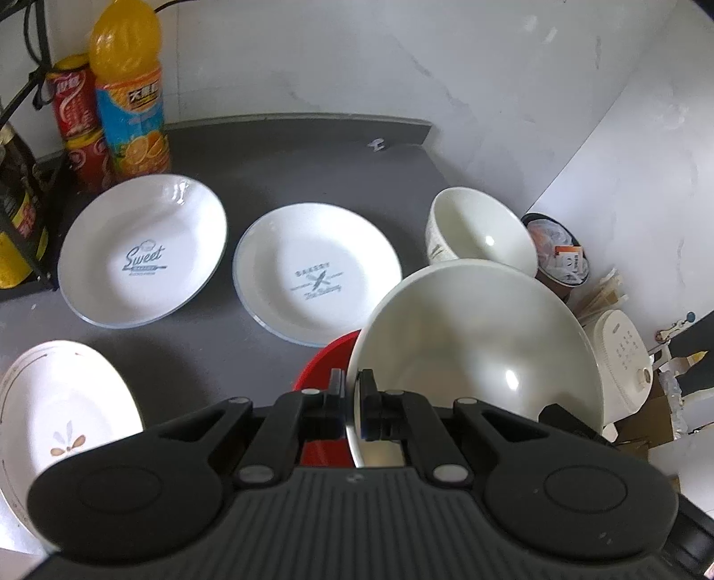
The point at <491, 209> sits 41.0 centimetres from the camera.
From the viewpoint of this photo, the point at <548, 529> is 3.9 centimetres away.
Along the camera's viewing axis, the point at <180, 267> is 32.2 centimetres out.
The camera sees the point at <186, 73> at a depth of 31.2 centimetres.
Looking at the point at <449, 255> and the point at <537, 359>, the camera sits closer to the point at <537, 359>.
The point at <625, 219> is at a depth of 64.3 centimetres.
